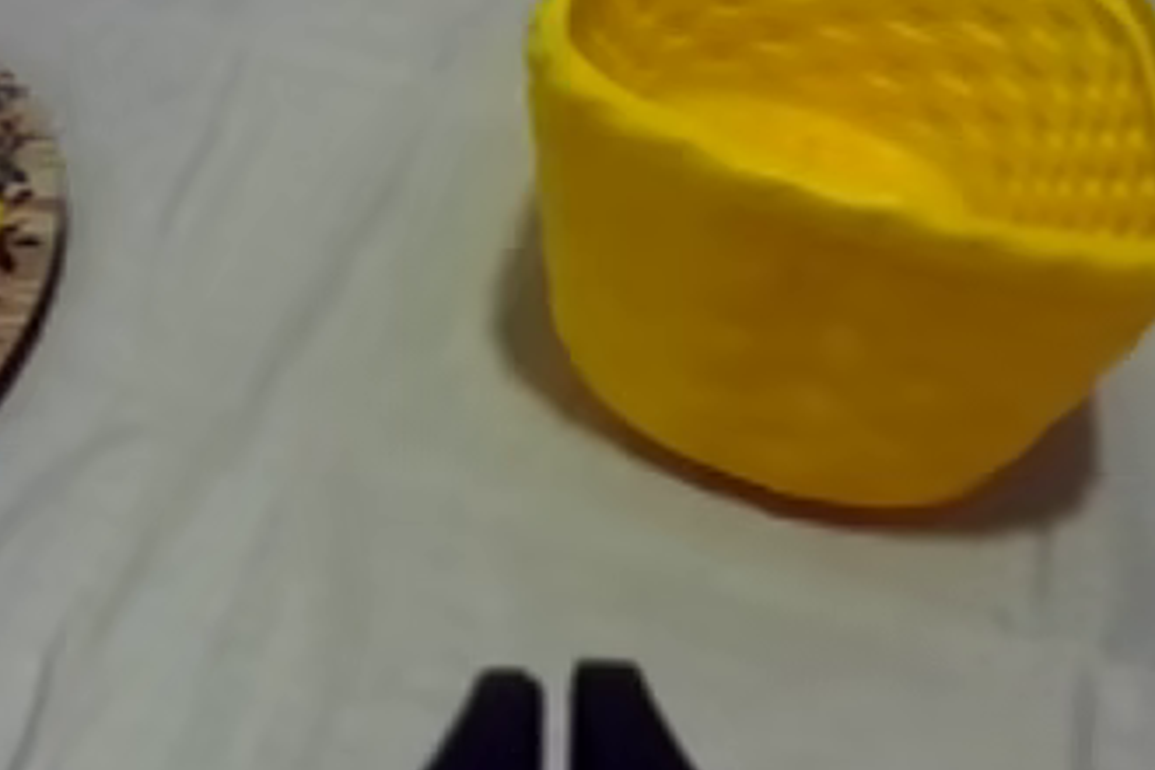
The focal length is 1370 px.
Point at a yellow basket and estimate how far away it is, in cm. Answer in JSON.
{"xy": [883, 204], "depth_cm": 28.1}
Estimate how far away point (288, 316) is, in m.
0.37
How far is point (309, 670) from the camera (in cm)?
30.1
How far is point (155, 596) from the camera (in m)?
0.30
